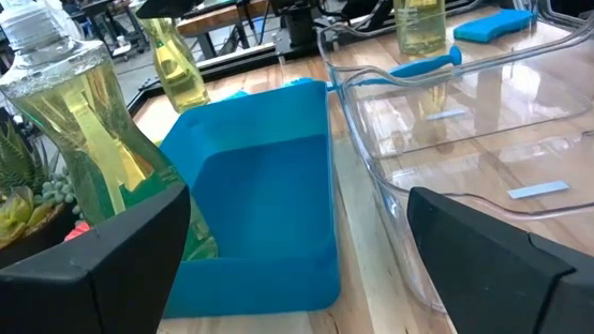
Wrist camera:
Which way should a virtual pan shift the view, left or right, so that the tray at (478, 130) drifts toward the edge?
left
Stitching this image onto the left end of a panorama, would the tray at (478, 130) sit nearer the stitch line than the far edge?
yes
